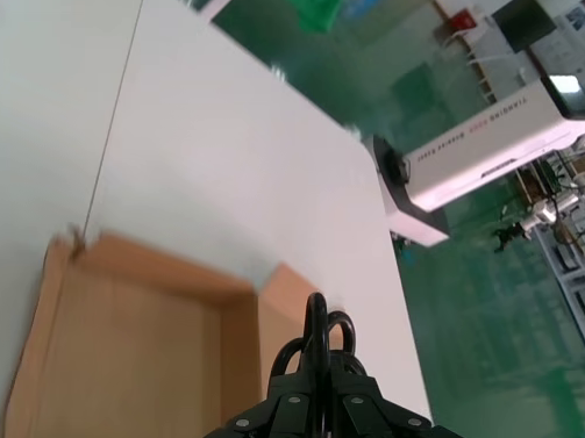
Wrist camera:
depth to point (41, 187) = 0.4 metres
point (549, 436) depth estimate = 2.9 metres
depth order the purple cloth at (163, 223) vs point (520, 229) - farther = Not in frame
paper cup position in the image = No paper cup visible
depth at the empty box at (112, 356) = 0.4 metres
